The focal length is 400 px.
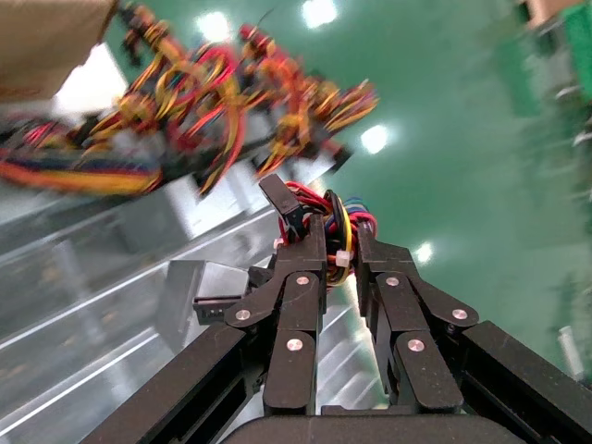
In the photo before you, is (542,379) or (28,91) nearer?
(542,379)

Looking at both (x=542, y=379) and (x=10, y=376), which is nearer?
(x=542, y=379)

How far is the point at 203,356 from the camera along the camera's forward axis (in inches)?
3.40

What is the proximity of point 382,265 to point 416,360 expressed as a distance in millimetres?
44

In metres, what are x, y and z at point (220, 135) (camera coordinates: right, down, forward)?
(-0.080, -0.093, 0.438)

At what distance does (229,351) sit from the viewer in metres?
0.089

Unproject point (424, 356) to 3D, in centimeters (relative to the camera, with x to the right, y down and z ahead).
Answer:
(2.7, 2.8, 8.3)

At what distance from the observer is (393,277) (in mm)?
115

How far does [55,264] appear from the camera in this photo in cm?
47.8

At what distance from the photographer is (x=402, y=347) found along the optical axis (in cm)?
8.6

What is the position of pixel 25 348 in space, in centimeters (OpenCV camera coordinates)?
(-29.4, 13.7, 44.6)

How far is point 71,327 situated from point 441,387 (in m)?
0.504

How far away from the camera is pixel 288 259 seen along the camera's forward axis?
0.421ft

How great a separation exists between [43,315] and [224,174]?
260 millimetres

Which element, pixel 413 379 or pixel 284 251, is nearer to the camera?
pixel 413 379

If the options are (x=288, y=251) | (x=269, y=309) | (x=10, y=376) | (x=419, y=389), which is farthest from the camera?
(x=10, y=376)

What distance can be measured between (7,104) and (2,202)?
0.299m

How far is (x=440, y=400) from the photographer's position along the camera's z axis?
7.2 cm

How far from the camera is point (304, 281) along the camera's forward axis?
113 mm

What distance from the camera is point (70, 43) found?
18.22 inches

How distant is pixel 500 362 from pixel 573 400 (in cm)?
1.4

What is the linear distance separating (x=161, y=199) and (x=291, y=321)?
15.08 inches

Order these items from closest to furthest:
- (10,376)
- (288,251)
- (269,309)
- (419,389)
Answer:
(419,389) < (269,309) < (288,251) < (10,376)
